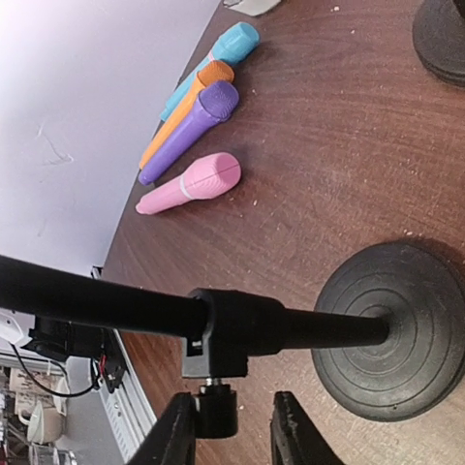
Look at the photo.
**Comparing the purple microphone @ (215, 104) with the pink microphone @ (213, 174), which one lies closer to the fingertips of the gripper?**
the pink microphone

**Is a 30 inches forward movement of the gripper going to overshoot the orange microphone @ (217, 72) with the fingertips? Return a boolean.**
true

**is the pink microphone @ (213, 174) down or up from the orange microphone @ (217, 72) in the frame**
down

**Which lateral side of the fingertips, as seen in the photo, is the orange microphone @ (217, 72) on?**
left

